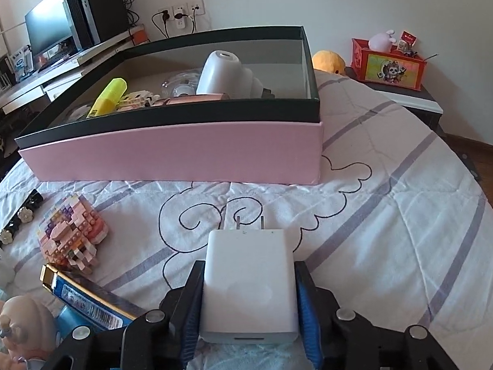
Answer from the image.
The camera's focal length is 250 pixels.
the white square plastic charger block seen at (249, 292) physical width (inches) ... 1.4
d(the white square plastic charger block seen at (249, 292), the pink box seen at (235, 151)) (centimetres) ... 8.5
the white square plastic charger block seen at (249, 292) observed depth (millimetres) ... 95
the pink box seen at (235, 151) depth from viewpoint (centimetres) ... 14.8
